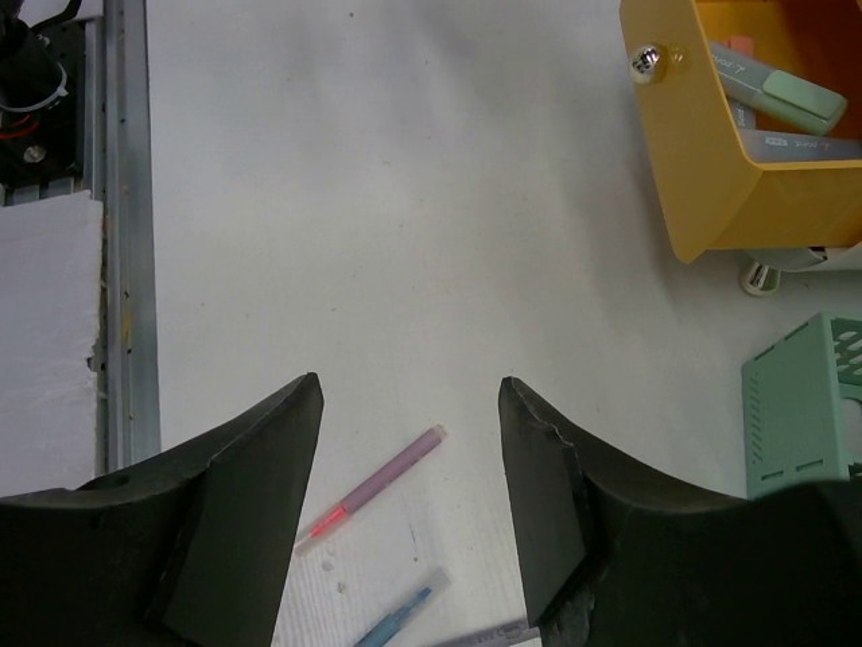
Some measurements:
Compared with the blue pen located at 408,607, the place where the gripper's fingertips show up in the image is higher.
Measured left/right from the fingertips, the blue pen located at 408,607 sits 7 millimeters left.
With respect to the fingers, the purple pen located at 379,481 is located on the left.
